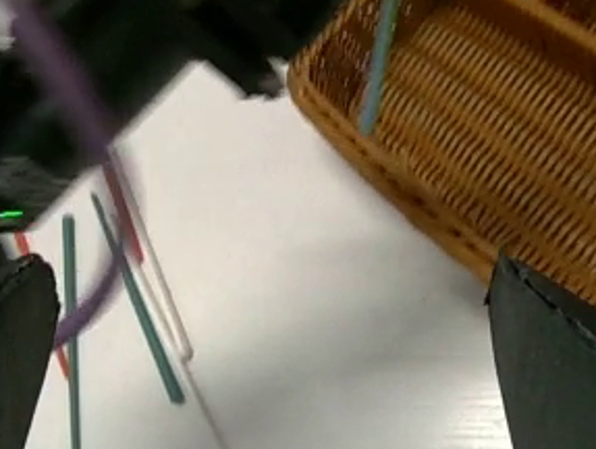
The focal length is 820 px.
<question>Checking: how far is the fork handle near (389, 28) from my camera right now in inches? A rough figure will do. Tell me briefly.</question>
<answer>Somewhere near 20 in.</answer>
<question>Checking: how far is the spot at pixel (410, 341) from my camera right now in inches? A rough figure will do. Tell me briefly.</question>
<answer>Somewhere near 18 in.</answer>
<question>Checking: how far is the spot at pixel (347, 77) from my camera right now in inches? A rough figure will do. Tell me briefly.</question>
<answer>Somewhere near 21 in.</answer>
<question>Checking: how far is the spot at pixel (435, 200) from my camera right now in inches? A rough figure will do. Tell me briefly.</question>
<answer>Somewhere near 17 in.</answer>
